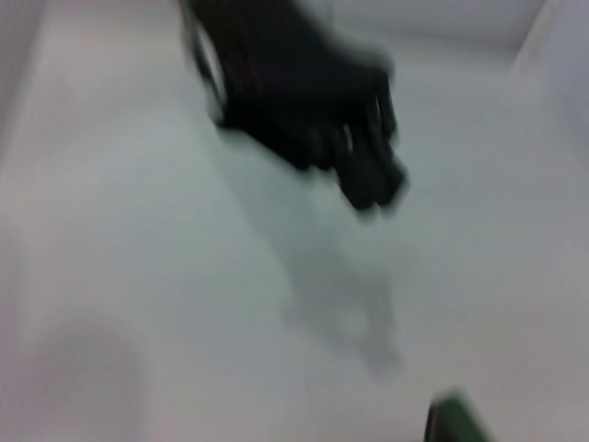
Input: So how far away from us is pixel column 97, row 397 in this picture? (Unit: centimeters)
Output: The camera is 35.4 cm from pixel column 97, row 397.
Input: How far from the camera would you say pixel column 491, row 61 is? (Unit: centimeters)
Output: Approximately 79.0 cm.
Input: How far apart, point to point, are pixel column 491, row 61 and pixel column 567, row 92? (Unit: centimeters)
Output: Around 15.1 cm, point to point.
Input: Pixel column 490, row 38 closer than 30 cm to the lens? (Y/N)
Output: N
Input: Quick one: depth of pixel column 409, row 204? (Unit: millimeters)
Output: 545 mm.
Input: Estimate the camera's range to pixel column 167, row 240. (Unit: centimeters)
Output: Close to 45.1 cm.
